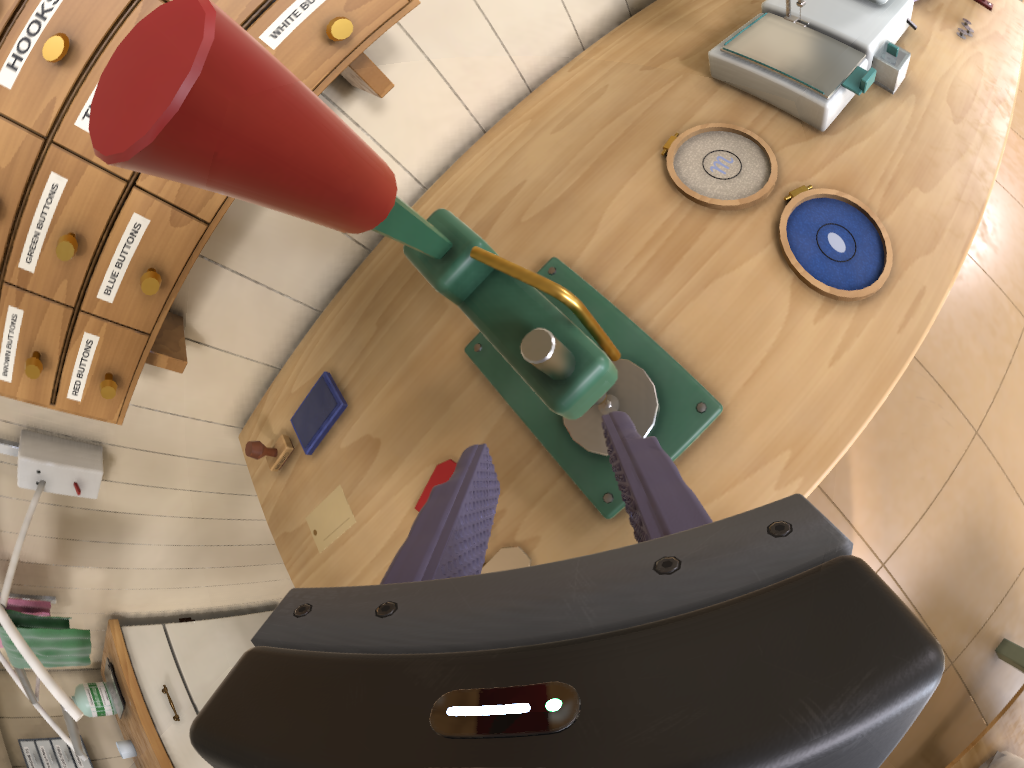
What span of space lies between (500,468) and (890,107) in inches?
26.20

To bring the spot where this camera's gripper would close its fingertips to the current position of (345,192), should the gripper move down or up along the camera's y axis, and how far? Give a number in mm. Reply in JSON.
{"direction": "up", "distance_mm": 75}

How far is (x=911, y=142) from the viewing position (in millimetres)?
271

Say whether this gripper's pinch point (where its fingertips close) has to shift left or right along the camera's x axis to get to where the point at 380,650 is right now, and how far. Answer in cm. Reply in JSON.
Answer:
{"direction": "left", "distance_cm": 3.8}

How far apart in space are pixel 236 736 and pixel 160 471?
0.825 m

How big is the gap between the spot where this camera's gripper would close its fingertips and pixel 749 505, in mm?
233

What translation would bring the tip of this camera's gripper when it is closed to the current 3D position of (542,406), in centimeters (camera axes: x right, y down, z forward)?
(1.2, -1.0, 20.4)

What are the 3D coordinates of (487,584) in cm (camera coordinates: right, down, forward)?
(-0.4, 3.6, 6.9)

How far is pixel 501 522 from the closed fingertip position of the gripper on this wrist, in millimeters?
240

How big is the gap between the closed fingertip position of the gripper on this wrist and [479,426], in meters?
0.254

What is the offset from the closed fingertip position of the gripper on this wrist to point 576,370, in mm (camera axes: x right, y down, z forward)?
(18, -38, 41)

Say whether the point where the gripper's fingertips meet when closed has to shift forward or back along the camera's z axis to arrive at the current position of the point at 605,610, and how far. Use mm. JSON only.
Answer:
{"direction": "back", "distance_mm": 127}

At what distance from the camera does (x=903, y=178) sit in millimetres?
276

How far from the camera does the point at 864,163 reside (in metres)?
0.301

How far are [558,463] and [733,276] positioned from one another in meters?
0.243

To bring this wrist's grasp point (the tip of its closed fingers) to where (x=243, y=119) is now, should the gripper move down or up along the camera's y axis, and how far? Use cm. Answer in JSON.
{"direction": "up", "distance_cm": 6.8}

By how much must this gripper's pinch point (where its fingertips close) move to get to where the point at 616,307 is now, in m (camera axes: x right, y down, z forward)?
(0.081, -0.103, 0.197)

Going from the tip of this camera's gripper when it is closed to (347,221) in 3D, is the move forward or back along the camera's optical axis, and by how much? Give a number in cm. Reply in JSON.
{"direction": "back", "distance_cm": 8.3}

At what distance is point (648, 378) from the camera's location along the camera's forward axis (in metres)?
0.332

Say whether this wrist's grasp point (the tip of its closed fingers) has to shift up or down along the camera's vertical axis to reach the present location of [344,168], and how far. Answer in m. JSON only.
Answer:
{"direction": "up", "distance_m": 0.077}
